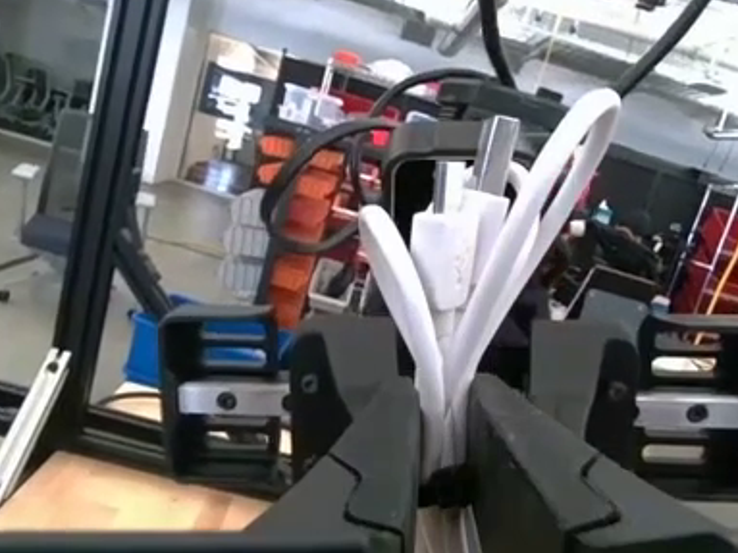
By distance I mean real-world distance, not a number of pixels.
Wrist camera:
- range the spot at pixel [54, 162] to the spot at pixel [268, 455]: 3561 millimeters
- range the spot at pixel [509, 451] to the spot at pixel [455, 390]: 27 millimeters
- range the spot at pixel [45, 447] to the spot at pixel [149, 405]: 136 millimeters
